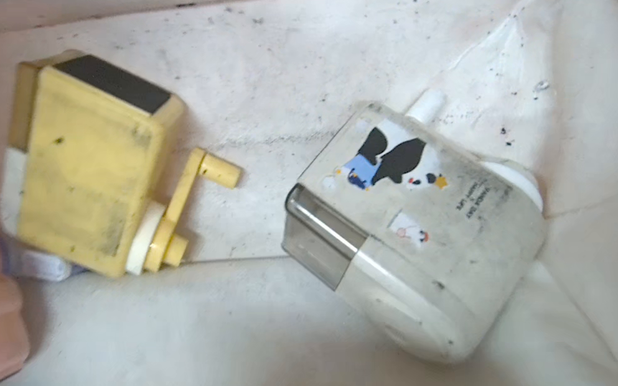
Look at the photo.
(1) I want to know how far pixel (524, 9) is from pixel (496, 68). Measure in m. Round it. Tell me briefly.
Solution: A string stretched from pixel (524, 9) to pixel (496, 68) would measure 0.02 m.
(2) If you measured from the camera, would pixel (416, 145) or pixel (388, 46) be closer? Tell me briefly.
Solution: Looking at pixel (416, 145) and pixel (388, 46), what sits nearer the lens is pixel (416, 145).
(3) Pick the nearer of pixel (496, 68) and pixel (34, 171). Tell me briefly.
Solution: Of pixel (496, 68) and pixel (34, 171), the lower depth value goes to pixel (34, 171).
(4) what's the real distance pixel (203, 178) to pixel (416, 145)
Measure in m. Round it. Tell me briefly.
Solution: From pixel (203, 178) to pixel (416, 145) it is 0.10 m.
(5) Is distance camera to pixel (524, 9) smaller than 0.09 m?
Solution: no
(6) need distance pixel (388, 46) to pixel (34, 171)
Measure in m. Round it. Tell me briefly.
Solution: A string stretched from pixel (388, 46) to pixel (34, 171) would measure 0.16 m.
(7) Where along the depth axis is pixel (203, 178), counting from the camera in m? Round it. Tell me briefly.
Solution: Pixel (203, 178) sits 0.21 m from the camera.
